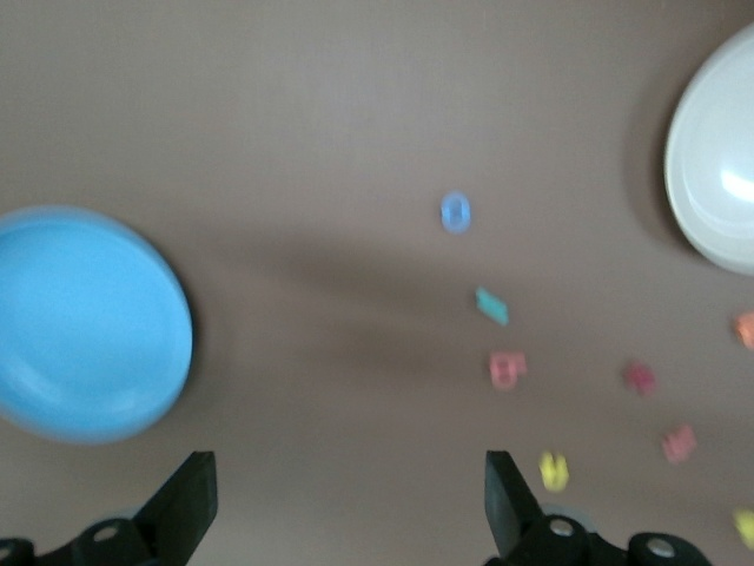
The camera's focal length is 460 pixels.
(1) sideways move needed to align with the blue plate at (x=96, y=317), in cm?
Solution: The left/right displacement of the blue plate at (x=96, y=317) relative to the tool tip is 24.2 centimeters to the left.
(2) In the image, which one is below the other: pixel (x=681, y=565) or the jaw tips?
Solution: Pixel (x=681, y=565) appears below the jaw tips in the image.
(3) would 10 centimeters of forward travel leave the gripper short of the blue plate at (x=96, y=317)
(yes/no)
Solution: yes
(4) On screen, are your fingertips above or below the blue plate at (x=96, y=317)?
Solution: In the camera image, the fingertips are below the blue plate at (x=96, y=317).
